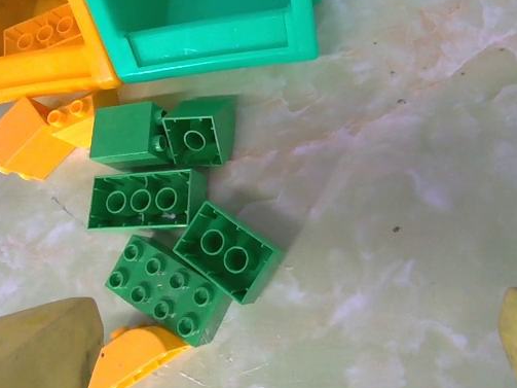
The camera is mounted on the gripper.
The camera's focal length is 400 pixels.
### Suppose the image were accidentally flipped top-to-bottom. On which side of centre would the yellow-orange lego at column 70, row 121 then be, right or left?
Left.

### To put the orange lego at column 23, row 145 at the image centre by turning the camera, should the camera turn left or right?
Left.

